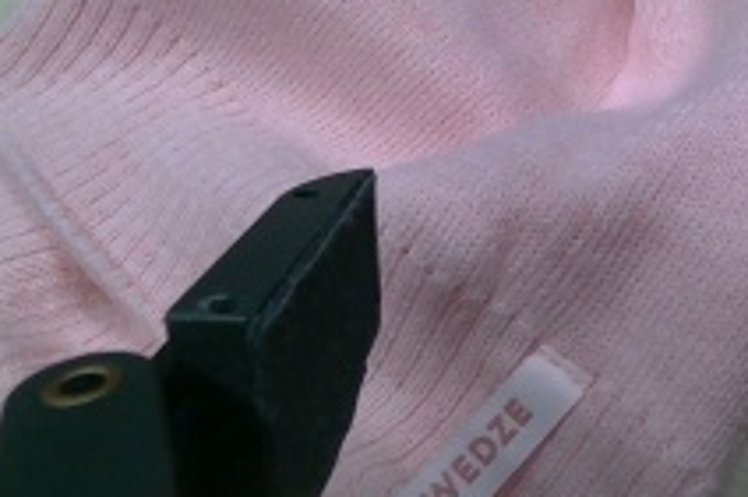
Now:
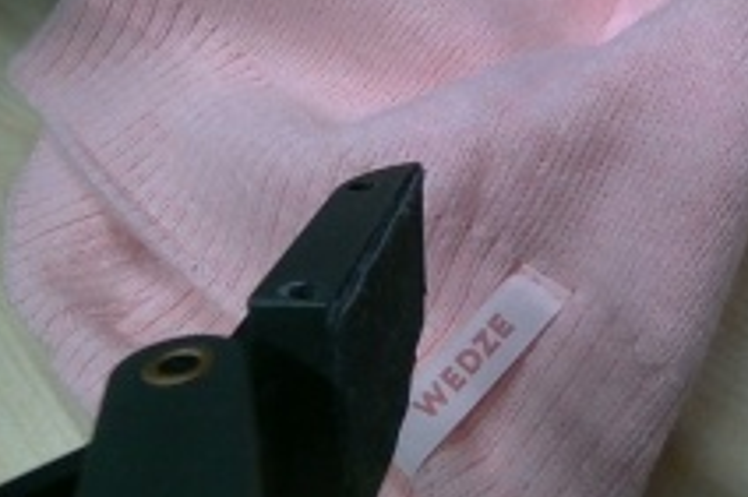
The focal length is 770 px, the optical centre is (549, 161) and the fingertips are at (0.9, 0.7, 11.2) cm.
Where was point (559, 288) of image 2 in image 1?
[580, 372]
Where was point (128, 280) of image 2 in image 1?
[77, 325]
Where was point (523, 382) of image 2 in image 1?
[541, 475]
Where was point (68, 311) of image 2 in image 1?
[7, 362]
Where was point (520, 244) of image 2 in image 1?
[541, 323]
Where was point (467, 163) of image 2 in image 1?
[494, 235]
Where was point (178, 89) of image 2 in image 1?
[150, 117]
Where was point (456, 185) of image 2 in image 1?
[480, 256]
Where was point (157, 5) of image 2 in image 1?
[131, 21]
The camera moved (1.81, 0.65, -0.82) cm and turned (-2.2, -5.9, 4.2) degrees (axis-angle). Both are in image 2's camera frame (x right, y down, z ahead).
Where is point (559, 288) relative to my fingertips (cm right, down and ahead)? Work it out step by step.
Same point in image 1: (580, 372)
Lens distortion: small
Without the rotation = (580, 372) rotated by (2.2, 5.9, -4.2) degrees = (674, 337)
Parallax in x = 674 - 559 = 115 px
Pixels from centre = 674 - 549 = 125 px
Depth = (focal length * move right - pixels from centre * move ahead) / parallax = (770 * 1.81 - 125 * (-0.82)) / 115 = (1393.7 - (-102.5)) / 115 = 1496.2 / 115 = 13.0 cm
Right of the camera = (x - centre x) * depth / focal length = (559 - 549) * 13.0 / 770 = 0.2 cm
Down from the camera = (y - centre y) * depth / focal length = (288 - 161) * 13.0 / 770 = 2.1 cm
From the fingertips = (right, down, depth) - fingertips = (0.2, 2.1, 13.0) - (0.9, 0.7, 11.2) = (-0.7, 1.4, 1.8) cm
Between the fingers? no
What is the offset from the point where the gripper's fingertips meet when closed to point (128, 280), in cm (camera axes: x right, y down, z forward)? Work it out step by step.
Same point in image 1: (77, 325)
Lens distortion: small
Without the rotation = (77, 325) rotated by (2.2, 5.9, -4.2) degrees = (194, 316)
Parallax in x = 194 - 128 = 66 px
Pixels from centre = 194 - 549 = -355 px
Depth = (focal length * move right - pixels from centre * move ahead) / parallax = (770 * 1.81 - (-355) * (-0.82)) / 66 = (1393.7 - 291.1) / 66 = 1102.6 / 66 = 16.7 cm
Right of the camera = (x - centre x) * depth / focal length = (128 - 549) * 16.7 / 770 = -9.1 cm
Down from the camera = (y - centre y) * depth / focal length = (280 - 161) * 16.7 / 770 = 2.6 cm
From the fingertips = (right, down, depth) - fingertips = (-9.1, 2.6, 16.7) - (0.9, 0.7, 11.2) = (-10.0, 1.9, 5.5) cm
Between the fingers? no
